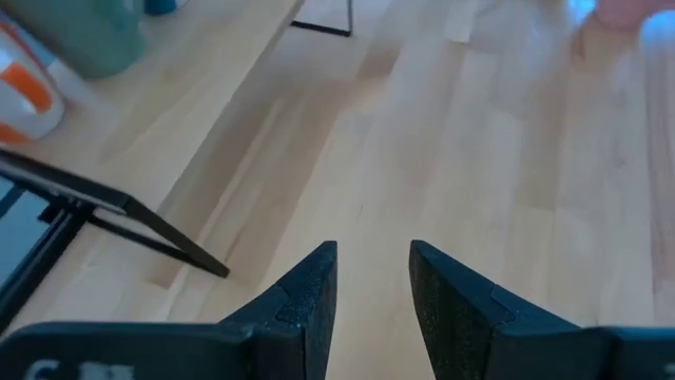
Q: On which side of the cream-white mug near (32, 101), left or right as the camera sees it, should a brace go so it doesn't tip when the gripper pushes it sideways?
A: left
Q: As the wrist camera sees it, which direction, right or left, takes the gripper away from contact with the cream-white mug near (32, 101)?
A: right
